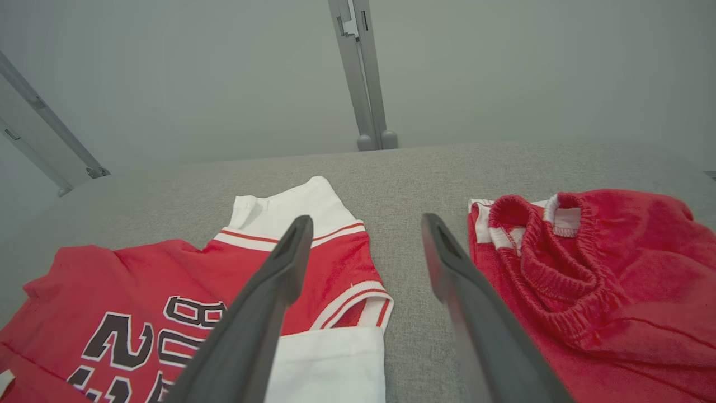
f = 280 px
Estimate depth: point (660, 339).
12.5 cm
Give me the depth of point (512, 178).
28.5 cm
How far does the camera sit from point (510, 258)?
18.9 cm
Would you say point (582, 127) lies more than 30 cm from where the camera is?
yep
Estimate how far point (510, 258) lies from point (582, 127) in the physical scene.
55.1 cm
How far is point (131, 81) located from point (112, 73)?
4.8 cm
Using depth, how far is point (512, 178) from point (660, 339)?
18.4 cm
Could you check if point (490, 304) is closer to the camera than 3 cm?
nope
